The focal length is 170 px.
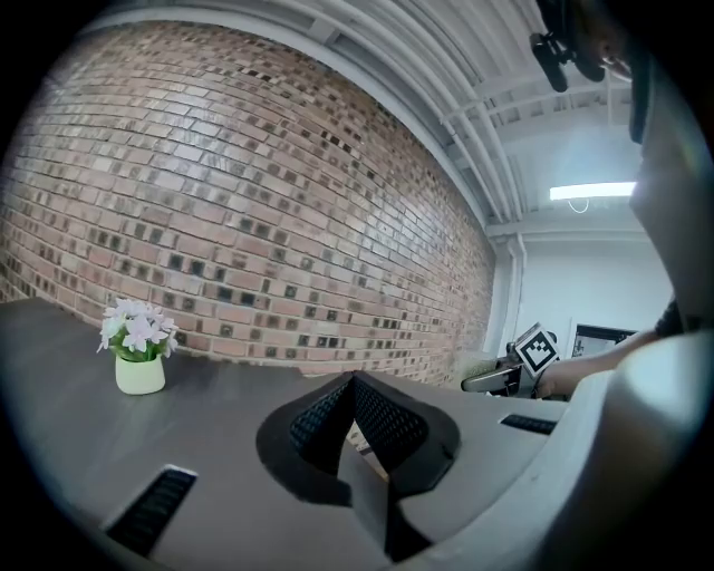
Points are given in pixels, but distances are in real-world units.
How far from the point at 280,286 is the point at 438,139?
2137mm

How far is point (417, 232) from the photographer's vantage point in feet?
3.418

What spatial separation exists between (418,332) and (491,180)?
183.1 centimetres

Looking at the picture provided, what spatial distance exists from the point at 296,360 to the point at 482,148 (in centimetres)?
201.9

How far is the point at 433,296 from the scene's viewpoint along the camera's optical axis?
1.196 metres

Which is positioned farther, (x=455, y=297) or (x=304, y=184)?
(x=455, y=297)

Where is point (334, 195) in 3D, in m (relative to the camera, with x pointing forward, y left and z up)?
(0.687, 0.103, 0.387)

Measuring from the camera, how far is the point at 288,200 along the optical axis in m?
0.578

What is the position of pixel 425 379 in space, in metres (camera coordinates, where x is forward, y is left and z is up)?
(1.248, -0.571, -0.809)

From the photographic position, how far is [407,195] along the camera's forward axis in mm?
974

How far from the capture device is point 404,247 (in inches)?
38.14

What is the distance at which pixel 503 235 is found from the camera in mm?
1952

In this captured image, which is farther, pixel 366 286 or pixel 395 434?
pixel 366 286

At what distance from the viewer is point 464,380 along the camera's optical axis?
0.837ft

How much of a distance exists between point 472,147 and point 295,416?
202.0 centimetres

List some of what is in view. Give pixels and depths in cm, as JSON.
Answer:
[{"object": "point", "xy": [354, 385], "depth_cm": 9.5}]

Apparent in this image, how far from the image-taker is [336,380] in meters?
0.092

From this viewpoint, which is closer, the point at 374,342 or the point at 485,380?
the point at 485,380
